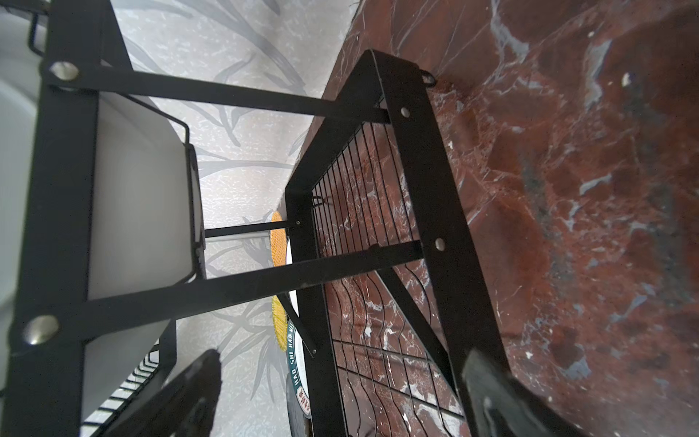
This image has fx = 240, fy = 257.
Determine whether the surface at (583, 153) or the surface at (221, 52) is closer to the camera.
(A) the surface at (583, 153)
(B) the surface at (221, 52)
A
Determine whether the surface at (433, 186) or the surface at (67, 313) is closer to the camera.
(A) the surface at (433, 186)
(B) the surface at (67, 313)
B
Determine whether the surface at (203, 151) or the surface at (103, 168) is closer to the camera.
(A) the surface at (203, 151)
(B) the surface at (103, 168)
B
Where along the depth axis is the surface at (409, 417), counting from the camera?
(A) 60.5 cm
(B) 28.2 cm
B
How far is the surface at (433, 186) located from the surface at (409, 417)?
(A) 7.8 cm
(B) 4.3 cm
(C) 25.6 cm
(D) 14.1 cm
C
